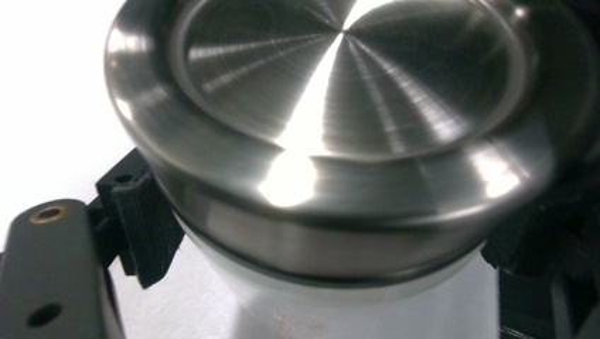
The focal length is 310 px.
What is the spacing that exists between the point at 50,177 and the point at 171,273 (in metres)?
0.10

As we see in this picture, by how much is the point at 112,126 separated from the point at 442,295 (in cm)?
23.3

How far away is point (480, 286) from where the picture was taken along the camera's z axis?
172 mm

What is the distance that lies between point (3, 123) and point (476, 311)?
313 millimetres

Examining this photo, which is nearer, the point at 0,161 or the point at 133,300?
the point at 133,300

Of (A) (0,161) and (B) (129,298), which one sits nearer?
(B) (129,298)

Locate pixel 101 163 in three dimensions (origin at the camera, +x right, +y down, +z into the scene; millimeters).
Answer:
(-127, -4, 195)

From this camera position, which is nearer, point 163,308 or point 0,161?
point 163,308

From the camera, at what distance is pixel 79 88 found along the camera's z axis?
225 millimetres

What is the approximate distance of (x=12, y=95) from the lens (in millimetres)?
216

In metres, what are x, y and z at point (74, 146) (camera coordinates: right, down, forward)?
(-0.148, -0.015, 0.199)

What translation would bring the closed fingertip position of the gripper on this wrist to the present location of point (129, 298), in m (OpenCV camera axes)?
(-0.091, 0.070, 0.046)

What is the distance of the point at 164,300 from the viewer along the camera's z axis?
0.16m

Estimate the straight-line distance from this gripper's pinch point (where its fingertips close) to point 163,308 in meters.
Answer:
0.12

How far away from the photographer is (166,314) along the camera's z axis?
153 millimetres

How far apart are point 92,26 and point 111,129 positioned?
0.396 ft

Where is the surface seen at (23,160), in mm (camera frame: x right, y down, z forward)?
(-173, -6, 190)

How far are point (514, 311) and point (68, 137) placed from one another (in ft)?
0.95

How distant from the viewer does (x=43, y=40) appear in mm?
249

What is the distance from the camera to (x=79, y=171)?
190 millimetres

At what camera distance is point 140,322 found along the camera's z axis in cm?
14.9

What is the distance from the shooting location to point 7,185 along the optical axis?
18.0 cm

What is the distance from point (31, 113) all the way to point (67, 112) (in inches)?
0.86
